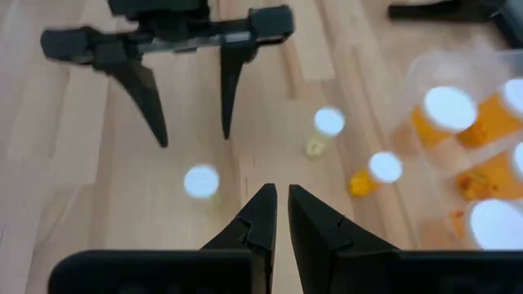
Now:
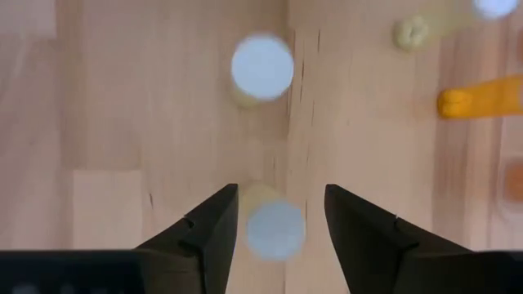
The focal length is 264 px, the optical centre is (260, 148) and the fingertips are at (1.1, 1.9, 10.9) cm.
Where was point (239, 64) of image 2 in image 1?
[188, 182]
